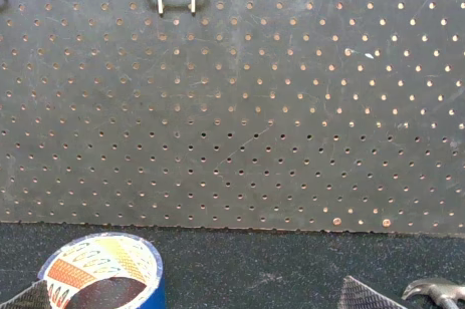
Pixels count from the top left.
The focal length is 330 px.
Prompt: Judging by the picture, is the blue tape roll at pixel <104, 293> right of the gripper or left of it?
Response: Left.

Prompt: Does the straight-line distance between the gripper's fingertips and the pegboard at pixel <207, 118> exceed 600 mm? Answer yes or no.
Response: No.

